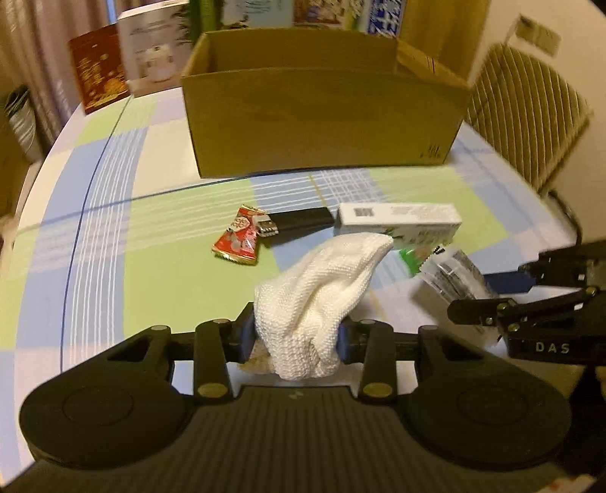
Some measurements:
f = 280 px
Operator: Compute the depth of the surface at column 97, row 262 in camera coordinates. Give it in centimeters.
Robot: 23.5 centimeters.
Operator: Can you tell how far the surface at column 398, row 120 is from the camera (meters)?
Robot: 0.289 meters.
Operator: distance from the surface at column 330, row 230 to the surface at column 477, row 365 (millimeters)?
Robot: 224 millimeters.
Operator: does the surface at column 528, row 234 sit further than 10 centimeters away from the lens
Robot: Yes.
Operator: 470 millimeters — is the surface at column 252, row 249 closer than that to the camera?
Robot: Yes.
